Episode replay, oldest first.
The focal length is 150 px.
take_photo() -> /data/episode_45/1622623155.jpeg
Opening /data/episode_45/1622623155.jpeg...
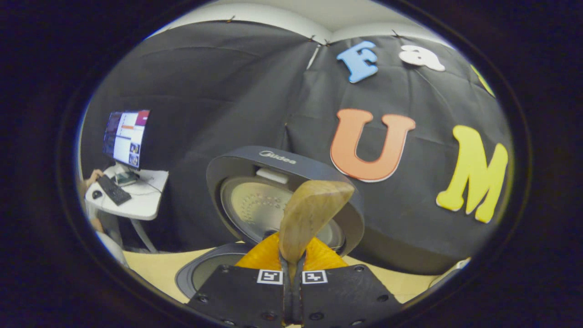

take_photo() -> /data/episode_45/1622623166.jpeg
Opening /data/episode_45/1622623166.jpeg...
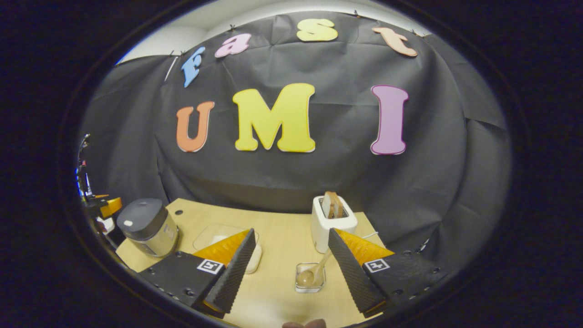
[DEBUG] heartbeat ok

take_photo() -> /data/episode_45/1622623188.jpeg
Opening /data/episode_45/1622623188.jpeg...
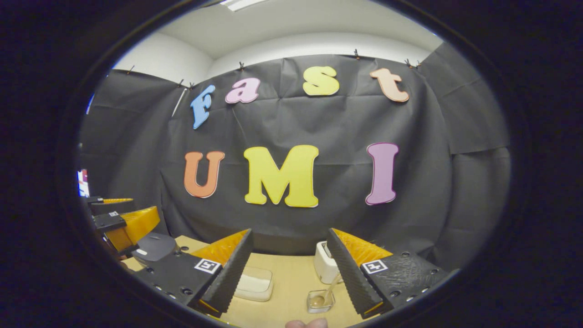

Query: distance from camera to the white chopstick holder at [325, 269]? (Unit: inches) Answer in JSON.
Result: {"answer_in": 16.4}
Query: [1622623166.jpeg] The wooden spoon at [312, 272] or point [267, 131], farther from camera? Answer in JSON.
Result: {"answer": "point [267, 131]"}
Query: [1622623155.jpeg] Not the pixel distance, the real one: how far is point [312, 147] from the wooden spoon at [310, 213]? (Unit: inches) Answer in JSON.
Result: {"answer_in": 25.9}
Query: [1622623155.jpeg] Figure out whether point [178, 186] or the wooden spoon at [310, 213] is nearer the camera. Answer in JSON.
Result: {"answer": "wooden spoon at [310, 213]"}
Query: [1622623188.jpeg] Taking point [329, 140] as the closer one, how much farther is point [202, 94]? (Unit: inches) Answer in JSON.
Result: {"answer_in": 8.1}
